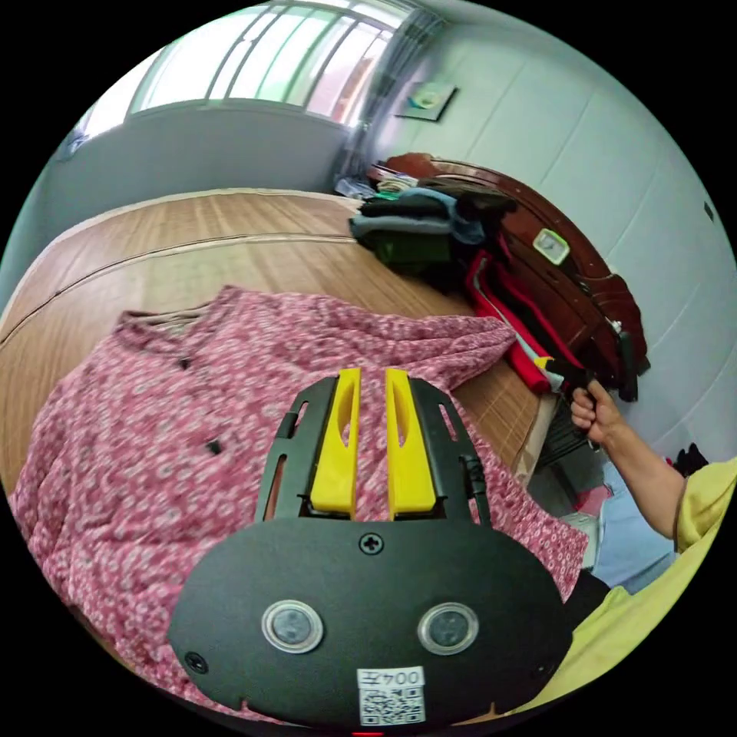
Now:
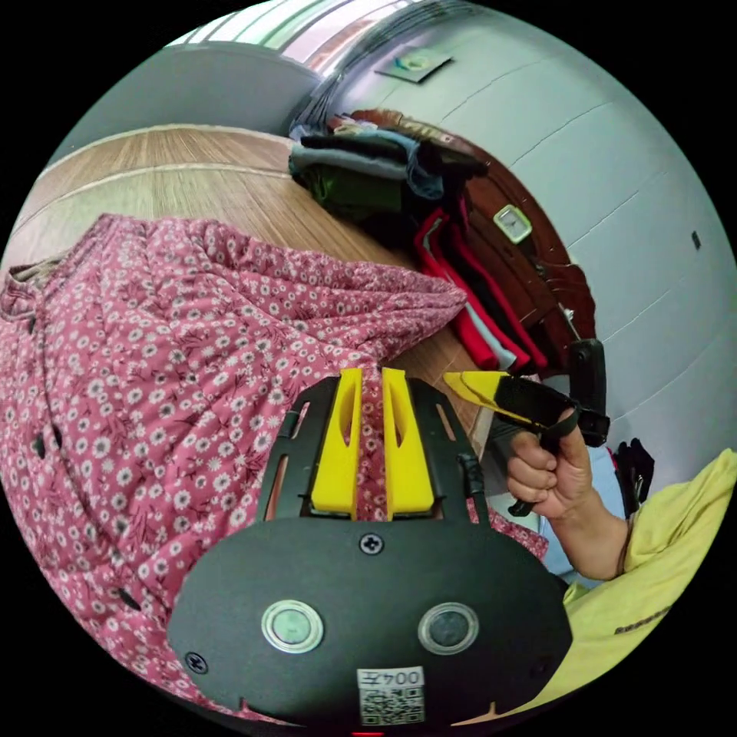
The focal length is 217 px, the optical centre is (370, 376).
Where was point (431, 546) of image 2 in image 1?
on the gripper
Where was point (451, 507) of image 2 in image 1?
on the gripper
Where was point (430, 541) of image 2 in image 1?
on the gripper
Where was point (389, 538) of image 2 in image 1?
on the gripper
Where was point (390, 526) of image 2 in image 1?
on the gripper
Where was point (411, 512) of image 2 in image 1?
on the gripper
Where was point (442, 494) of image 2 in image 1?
on the gripper
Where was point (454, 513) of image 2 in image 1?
on the gripper
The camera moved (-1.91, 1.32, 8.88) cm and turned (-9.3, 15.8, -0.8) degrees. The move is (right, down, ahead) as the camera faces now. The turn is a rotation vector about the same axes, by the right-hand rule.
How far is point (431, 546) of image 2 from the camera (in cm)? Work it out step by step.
Match in image 1: it moves with the camera, so can't triangulate
Depth: about 4.5 cm
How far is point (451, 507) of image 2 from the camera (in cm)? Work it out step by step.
Match in image 1: it moves with the camera, so can't triangulate
Depth: about 6.0 cm
